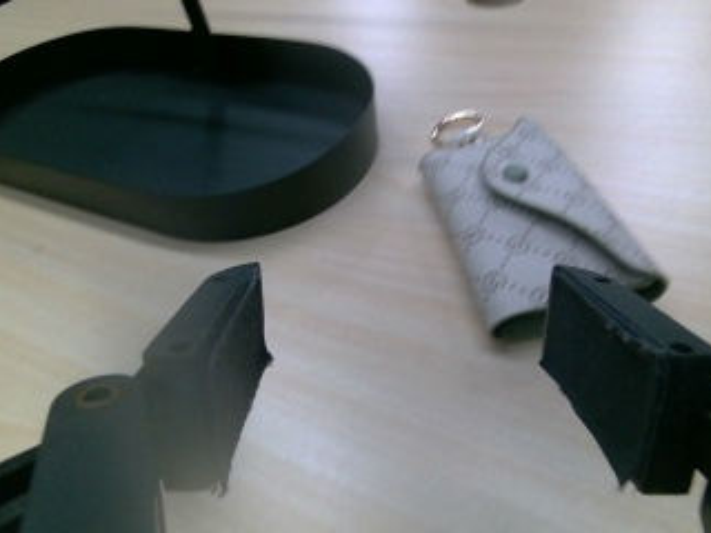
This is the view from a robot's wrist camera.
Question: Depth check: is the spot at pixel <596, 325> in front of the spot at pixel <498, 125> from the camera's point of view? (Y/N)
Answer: Y

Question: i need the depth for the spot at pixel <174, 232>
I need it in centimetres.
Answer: ~23.6 cm

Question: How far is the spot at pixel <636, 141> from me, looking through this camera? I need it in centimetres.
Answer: ~25.1 cm

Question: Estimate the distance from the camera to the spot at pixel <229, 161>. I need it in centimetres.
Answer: ~27.9 cm

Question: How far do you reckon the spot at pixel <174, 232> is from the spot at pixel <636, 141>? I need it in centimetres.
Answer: ~24.2 cm

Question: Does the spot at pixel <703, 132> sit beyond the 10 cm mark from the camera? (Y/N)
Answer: Y

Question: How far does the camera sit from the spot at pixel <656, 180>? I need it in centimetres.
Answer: ~22.9 cm

